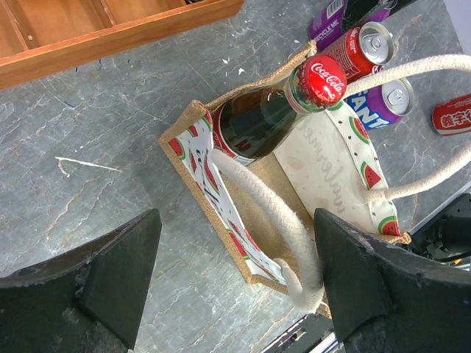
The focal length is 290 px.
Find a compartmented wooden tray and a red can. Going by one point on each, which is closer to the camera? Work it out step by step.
Compartmented wooden tray: at (49, 37), depth ~ 31.4 cm
Red can: at (452, 115), depth ~ 49.4 cm
Comparison: 31.4 < 49.4
Closer to the camera: compartmented wooden tray
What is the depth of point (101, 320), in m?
0.084
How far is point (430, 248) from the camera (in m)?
0.483
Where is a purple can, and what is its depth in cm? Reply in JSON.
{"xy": [381, 106], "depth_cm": 34.2}
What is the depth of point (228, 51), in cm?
39.5
